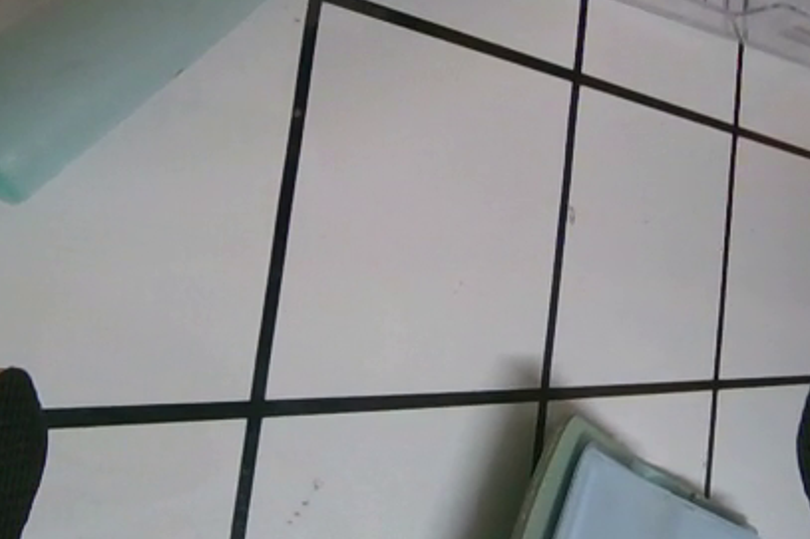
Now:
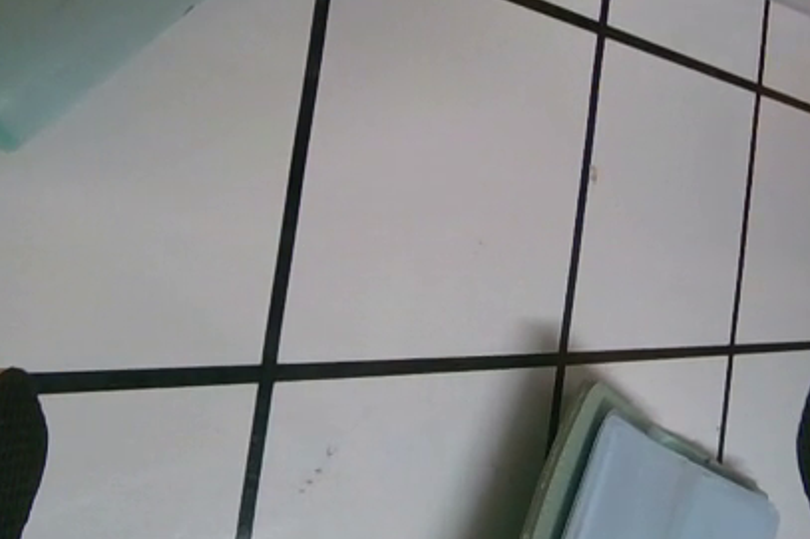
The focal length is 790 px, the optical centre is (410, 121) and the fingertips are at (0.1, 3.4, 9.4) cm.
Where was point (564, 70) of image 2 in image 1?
[540, 116]
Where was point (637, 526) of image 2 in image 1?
out of view
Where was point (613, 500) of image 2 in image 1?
[596, 533]
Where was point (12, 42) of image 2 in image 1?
[19, 106]
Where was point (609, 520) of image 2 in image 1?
out of view
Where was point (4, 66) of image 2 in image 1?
[12, 127]
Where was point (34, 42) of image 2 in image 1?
[39, 106]
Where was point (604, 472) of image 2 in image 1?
[584, 504]
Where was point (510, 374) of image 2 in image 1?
[492, 410]
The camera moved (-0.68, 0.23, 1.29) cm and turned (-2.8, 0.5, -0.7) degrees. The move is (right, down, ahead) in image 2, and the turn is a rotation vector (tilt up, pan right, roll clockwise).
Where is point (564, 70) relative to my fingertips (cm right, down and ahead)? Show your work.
Match in image 1: (540, 116)
Lens distortion: small
Corrected for the turn = (540, 116) rotated by (2.8, -0.5, 0.7) degrees = (533, 79)
Shift in x = 533 − 564 = -31 px
Pixels from centre = 533 − 410 = 123 px
Depth = (focal length × move right − pixels from centre × move ahead) / shift = (790 × (-0.68) − 123 × 1.29) / (-31) = (-537.2 − 158.67) / (-31) = -695.87 / (-31) = 22.4 cm
Right of the camera = (x − centre x) × depth / focal length = (564 − 410) × 22.4 / 790 = 4.4 cm
Down from the camera = (y − centre y) × depth / focal length = (70 − 121) × 22.4 / 790 = -1.4 cm
Offset = (right, down, depth) − fingertips = (4.4, -1.4, 22.4) − (0.1, 3.4, 9.4) = (4.3, -4.8, 13.0) cm
Between the fingers? no
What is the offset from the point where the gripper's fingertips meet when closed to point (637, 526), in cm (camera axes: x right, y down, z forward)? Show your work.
Match in image 1: out of view, so can't triangulate
Estimated depth ≈ 24.1 cm
Right of the camera ≈ 7.0 cm
Down from the camera ≈ 12.5 cm
Offset = (right, down, depth) − fingertips = (7.0, 12.5, 24.1) − (0.1, 3.4, 9.4) = (6.9, 9.1, 14.7) cm
Between the fingers? no
